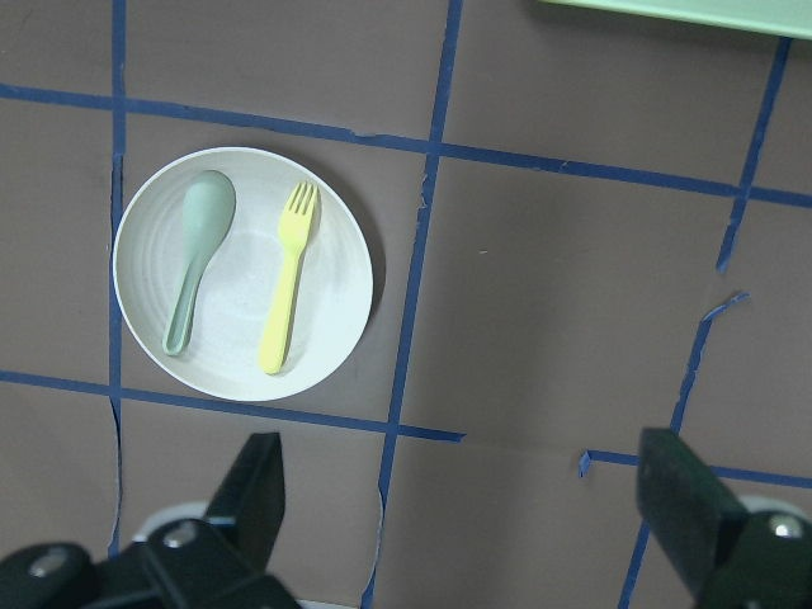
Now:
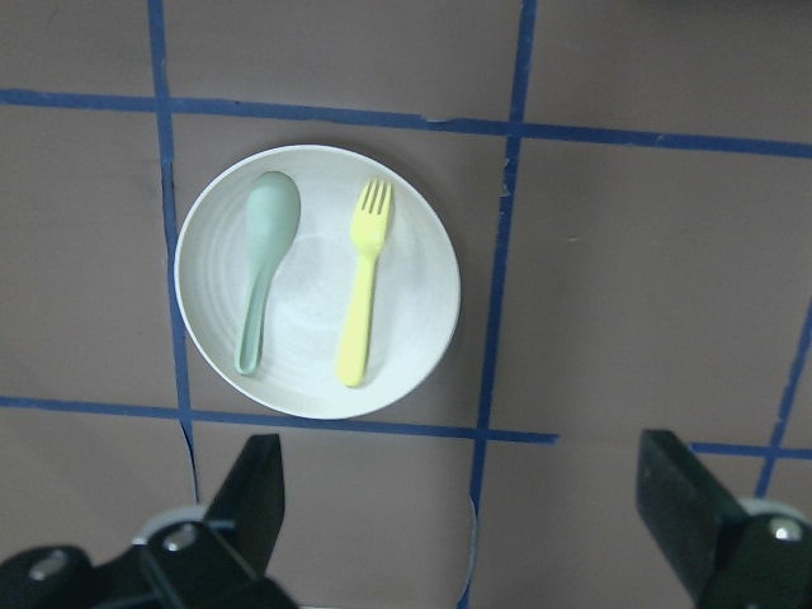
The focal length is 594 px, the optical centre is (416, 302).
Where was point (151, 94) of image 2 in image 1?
[109, 94]
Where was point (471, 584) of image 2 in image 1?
[377, 578]
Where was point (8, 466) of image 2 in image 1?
out of view
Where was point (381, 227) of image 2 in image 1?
[305, 227]
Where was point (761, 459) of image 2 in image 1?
hidden
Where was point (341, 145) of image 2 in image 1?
[275, 150]
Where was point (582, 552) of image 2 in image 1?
[484, 552]
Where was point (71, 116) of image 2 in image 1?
[34, 106]
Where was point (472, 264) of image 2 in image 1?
[389, 268]
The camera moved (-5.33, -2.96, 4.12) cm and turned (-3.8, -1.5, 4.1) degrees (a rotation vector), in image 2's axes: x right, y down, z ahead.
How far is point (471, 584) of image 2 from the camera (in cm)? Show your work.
Match in image 1: (377, 578)
Lens distortion: small
With the camera's turn undone = (377, 578) rotated by (3.8, 1.5, -4.1) degrees = (411, 533)
Parallax in x = 411 - 471 = -60 px
Pixels from centre = 411 - 416 = -5 px
Depth = (focal length * move right - pixels from centre * move ahead) / parallax = (594 * (-5.33) - (-5) * 4.12) / (-60) = (-3166.02 - (-20.6)) / (-60) = -3145.42 / (-60) = 52.4 cm
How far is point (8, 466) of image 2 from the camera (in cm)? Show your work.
Match in image 1: out of view, so can't triangulate
Estimated depth ≈ 49.3 cm
